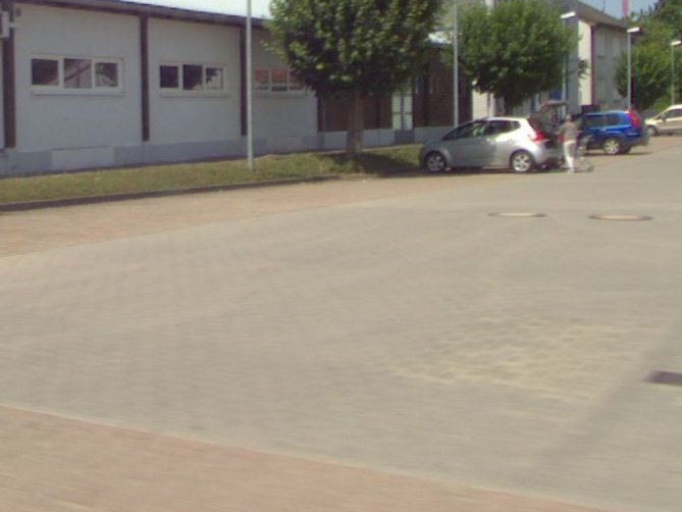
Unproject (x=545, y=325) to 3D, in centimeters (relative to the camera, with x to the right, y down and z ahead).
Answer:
(135, 44, 754)

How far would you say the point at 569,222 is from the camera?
14258mm

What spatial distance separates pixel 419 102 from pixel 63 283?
34.7 m

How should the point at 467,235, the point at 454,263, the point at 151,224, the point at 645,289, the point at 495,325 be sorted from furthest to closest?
the point at 151,224 > the point at 467,235 > the point at 454,263 > the point at 645,289 > the point at 495,325

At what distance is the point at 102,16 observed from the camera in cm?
2336

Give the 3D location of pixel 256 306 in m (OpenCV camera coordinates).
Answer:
(-0.65, 0.38, 7.86)

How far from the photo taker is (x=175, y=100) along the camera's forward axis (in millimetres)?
26459

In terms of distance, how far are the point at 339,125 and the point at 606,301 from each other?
1094 inches

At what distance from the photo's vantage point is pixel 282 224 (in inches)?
547

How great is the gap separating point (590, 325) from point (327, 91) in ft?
72.0

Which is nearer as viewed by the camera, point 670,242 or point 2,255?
point 2,255

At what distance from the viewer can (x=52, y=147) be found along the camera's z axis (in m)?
22.1

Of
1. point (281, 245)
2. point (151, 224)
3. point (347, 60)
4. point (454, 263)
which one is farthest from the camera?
point (347, 60)

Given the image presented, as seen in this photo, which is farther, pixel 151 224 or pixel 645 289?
pixel 151 224

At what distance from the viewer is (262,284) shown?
8.87 meters

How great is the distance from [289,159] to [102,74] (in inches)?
234

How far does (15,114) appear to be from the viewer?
20.7 meters

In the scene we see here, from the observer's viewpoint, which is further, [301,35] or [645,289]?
[301,35]

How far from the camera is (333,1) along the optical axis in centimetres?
2723

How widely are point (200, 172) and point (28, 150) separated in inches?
161

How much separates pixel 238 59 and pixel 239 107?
1368 millimetres

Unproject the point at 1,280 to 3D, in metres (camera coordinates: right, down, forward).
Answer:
(-3.03, 0.25, 8.74)

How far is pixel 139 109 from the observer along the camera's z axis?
2499cm
